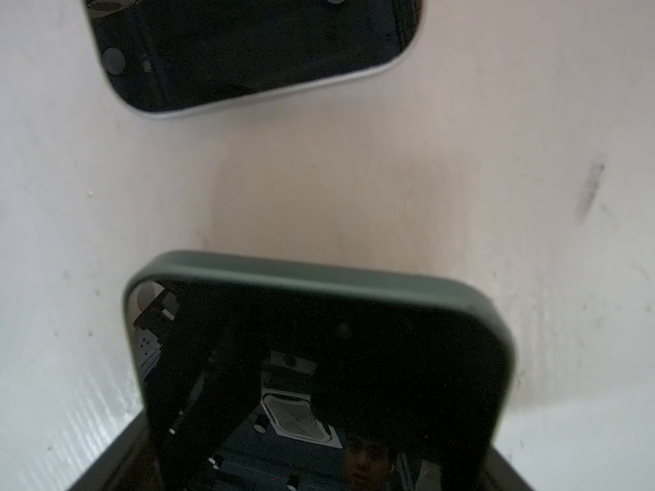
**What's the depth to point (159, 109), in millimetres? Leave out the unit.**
68

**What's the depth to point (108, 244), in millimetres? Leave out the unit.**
81

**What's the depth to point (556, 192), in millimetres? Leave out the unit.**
86

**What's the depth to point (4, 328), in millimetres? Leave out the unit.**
86

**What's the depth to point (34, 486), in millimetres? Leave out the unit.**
102

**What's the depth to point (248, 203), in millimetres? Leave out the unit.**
82

